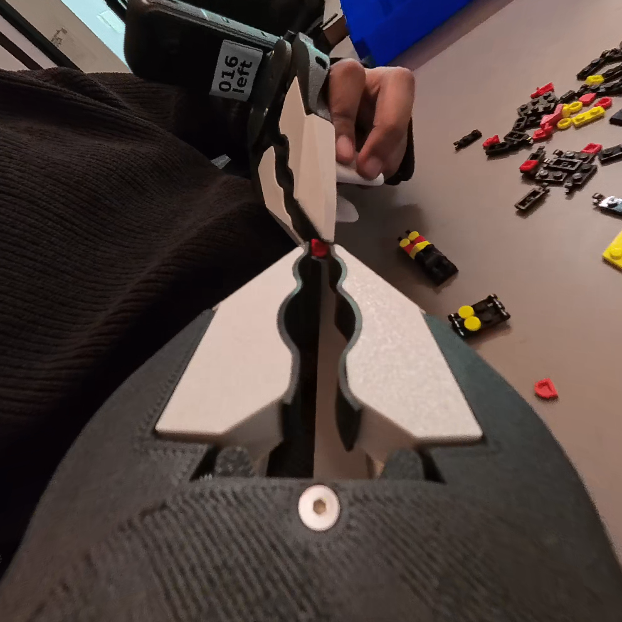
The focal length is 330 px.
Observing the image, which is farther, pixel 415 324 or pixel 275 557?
pixel 415 324

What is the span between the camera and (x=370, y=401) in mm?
72

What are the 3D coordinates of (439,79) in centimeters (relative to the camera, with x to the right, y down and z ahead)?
(14.3, -26.1, 34.3)

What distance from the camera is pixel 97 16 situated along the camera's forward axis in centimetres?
302.5

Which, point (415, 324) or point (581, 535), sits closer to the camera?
point (581, 535)

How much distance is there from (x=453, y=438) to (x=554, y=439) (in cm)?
1.9

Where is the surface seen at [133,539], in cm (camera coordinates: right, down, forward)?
(-2.4, 3.1, 5.1)

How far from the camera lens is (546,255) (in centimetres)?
18.4

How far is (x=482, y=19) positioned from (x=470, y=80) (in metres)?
0.12

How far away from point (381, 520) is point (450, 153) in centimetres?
30.0

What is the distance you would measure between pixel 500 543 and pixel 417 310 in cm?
5.6

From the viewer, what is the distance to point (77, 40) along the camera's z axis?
9.457ft

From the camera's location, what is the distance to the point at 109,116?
308 millimetres

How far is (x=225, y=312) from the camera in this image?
9.5 cm

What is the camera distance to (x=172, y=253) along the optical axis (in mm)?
225

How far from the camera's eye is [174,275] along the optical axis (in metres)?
0.22

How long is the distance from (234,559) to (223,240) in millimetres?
213

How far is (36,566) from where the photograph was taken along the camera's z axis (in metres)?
0.05

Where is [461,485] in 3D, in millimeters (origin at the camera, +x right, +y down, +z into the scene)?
(25, 29, 59)
